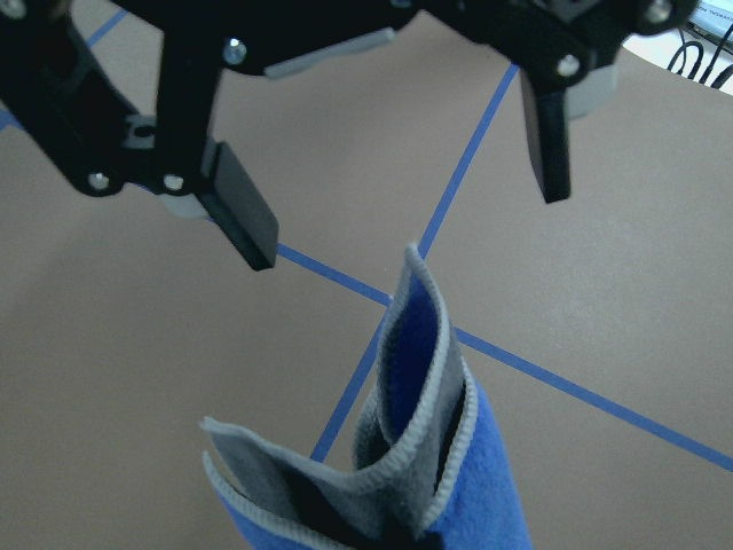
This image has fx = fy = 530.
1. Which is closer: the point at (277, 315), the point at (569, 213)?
the point at (277, 315)
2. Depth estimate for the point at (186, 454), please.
14.7 inches
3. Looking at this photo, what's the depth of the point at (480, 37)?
4.9 inches
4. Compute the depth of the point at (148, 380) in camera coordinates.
15.5 inches
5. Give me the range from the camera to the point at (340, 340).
16.5 inches
